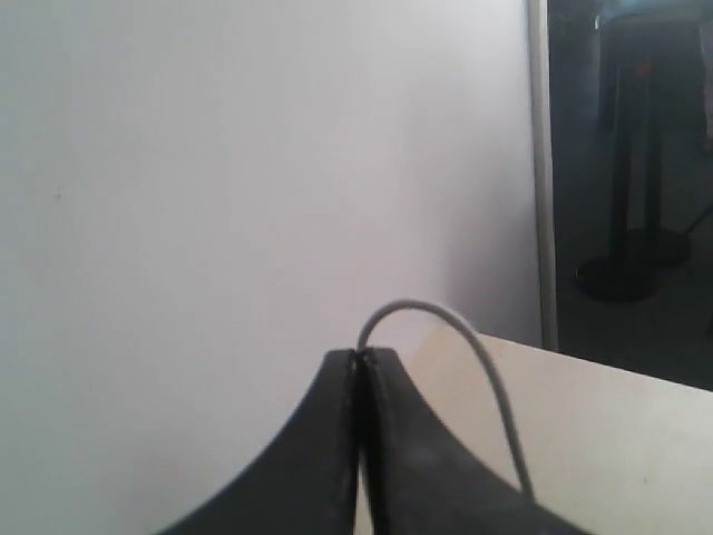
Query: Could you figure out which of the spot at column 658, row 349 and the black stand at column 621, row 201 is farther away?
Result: The black stand at column 621, row 201.
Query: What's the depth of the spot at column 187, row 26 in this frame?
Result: 57.7 cm.
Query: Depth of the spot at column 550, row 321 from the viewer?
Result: 175.7 cm.
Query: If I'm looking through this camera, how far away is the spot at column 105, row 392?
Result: 55.3 cm.
